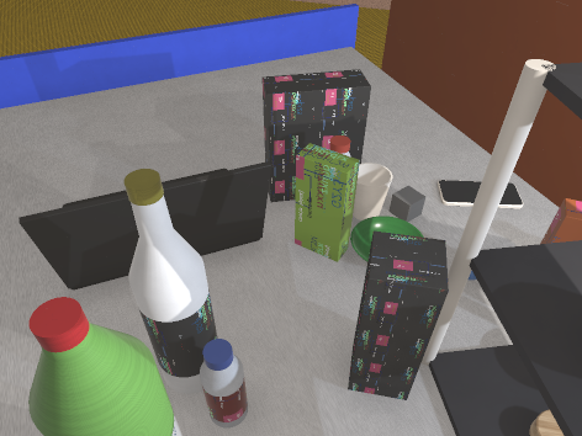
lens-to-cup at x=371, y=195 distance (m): 0.759
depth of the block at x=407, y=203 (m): 0.781
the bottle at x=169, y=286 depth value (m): 0.438
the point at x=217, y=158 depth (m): 0.949
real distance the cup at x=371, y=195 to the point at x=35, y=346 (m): 0.541
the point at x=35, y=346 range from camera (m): 0.612
